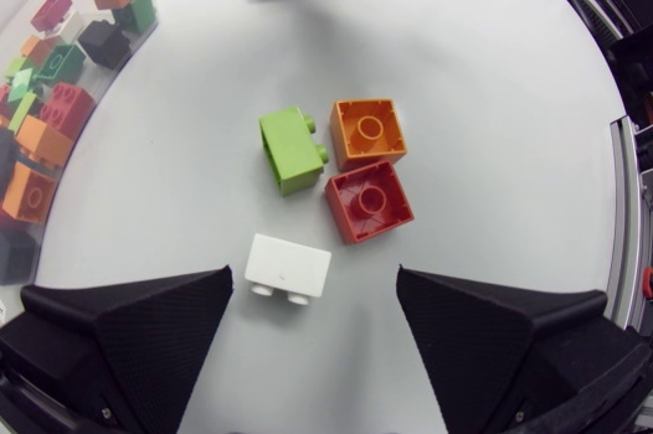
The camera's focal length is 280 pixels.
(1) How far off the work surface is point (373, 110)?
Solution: 1.9 cm
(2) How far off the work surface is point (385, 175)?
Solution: 1.9 cm
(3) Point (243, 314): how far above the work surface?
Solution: 0.0 cm
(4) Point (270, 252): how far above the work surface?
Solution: 3.1 cm
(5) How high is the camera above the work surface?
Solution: 14.3 cm
